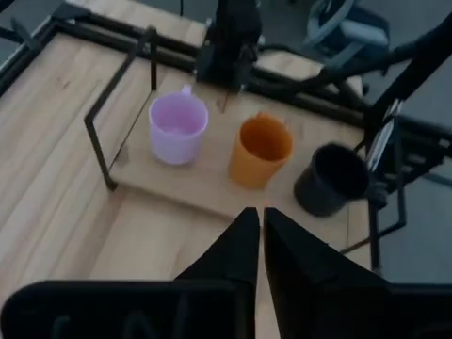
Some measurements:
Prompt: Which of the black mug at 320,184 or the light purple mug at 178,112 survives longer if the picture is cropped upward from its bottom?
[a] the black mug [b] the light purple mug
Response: b

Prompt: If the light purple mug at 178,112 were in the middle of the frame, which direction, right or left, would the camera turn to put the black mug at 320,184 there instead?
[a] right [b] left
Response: a

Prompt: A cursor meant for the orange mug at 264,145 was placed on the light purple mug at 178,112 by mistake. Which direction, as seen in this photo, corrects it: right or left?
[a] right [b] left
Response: a

